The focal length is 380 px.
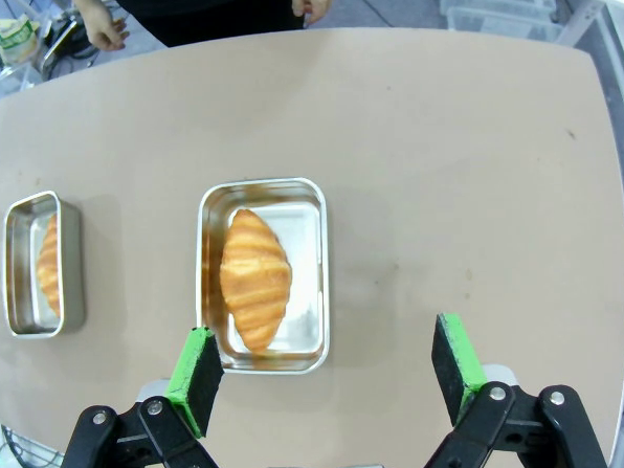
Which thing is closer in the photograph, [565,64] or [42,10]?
[565,64]

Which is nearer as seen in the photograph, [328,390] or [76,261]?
[328,390]

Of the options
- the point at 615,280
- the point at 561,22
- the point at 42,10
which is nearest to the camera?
the point at 615,280

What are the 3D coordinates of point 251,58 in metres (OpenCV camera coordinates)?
(-0.077, -0.224, 0.450)

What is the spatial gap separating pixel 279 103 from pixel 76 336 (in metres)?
0.40

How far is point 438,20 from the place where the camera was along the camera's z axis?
4.653 ft

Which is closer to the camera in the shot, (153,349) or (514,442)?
(514,442)

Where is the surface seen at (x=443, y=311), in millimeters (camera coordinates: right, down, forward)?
(135, 79, 373)

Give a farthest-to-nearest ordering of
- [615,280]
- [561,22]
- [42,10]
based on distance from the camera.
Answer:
[42,10], [561,22], [615,280]

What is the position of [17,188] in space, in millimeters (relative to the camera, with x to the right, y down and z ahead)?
(-476, -75, 486)

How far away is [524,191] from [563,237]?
7.0 centimetres

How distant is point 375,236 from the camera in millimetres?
395

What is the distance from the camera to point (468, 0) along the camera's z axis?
1.28m

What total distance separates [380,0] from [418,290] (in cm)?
155.3

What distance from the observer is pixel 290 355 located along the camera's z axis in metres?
0.38

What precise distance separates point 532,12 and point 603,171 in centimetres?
138.3

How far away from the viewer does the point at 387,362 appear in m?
0.37

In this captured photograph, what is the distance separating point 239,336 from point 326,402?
0.12 m

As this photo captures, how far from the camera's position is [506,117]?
393mm

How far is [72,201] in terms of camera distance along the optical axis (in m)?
0.46

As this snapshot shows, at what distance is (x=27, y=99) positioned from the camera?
51.6cm

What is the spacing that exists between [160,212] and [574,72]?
559 mm

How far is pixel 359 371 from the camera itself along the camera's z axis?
376mm
